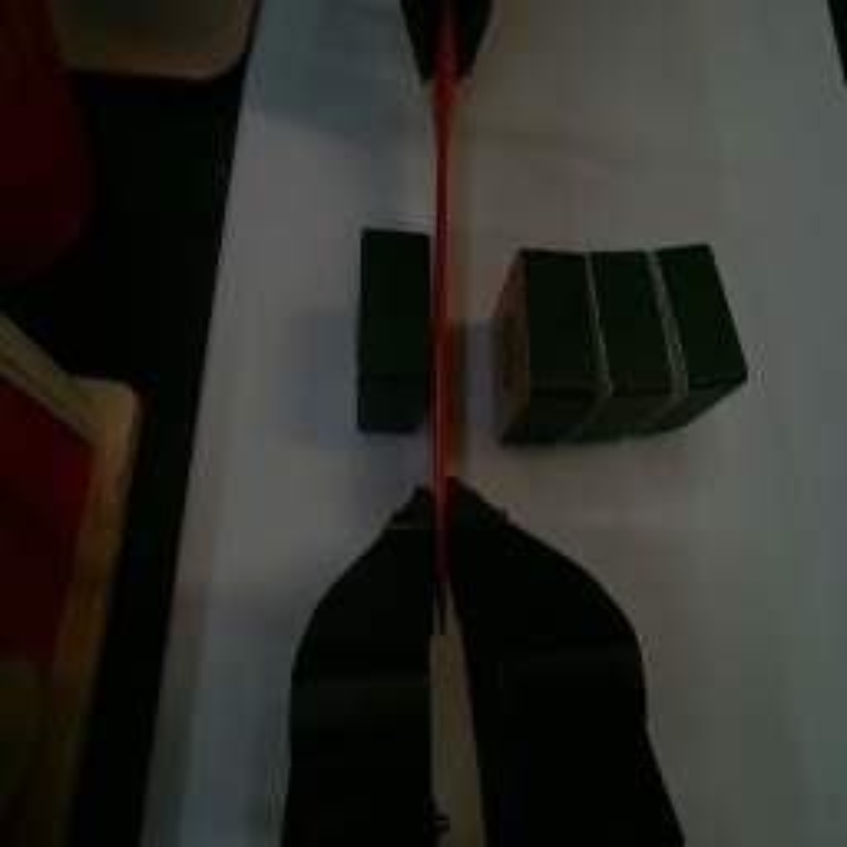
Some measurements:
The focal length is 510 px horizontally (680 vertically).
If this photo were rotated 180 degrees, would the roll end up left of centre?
yes
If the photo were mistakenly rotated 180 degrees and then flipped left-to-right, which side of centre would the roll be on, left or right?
right
